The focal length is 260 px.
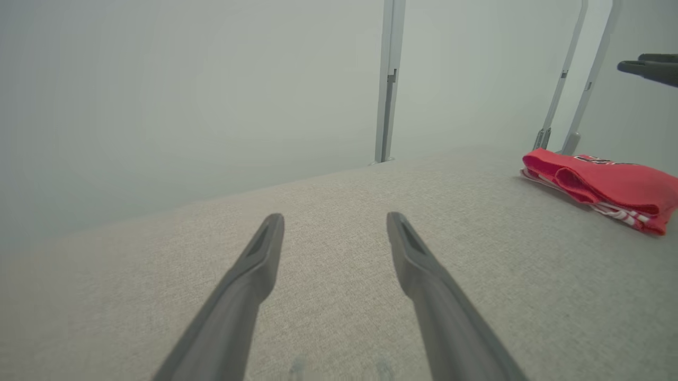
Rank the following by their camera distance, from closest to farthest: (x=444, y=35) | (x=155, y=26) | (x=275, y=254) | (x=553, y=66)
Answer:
(x=275, y=254) < (x=155, y=26) < (x=444, y=35) < (x=553, y=66)

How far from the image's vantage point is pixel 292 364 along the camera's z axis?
146 mm

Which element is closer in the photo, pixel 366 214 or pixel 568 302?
pixel 568 302

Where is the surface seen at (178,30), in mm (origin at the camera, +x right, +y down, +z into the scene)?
(-302, -326, 478)

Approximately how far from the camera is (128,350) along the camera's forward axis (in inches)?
5.97

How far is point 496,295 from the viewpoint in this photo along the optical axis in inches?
7.43

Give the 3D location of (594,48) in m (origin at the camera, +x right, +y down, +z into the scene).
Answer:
(1.127, -0.680, 1.070)

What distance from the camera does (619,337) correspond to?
162mm

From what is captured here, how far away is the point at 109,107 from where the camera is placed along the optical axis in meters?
0.478

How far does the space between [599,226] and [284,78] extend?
2.023ft

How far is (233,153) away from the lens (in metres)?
0.624

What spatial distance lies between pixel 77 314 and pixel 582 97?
1.710 m

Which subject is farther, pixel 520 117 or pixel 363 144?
pixel 520 117

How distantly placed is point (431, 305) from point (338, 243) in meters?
0.173

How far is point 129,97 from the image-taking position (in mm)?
487

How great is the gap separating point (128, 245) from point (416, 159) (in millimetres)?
430

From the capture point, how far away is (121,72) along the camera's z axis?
1.525 feet

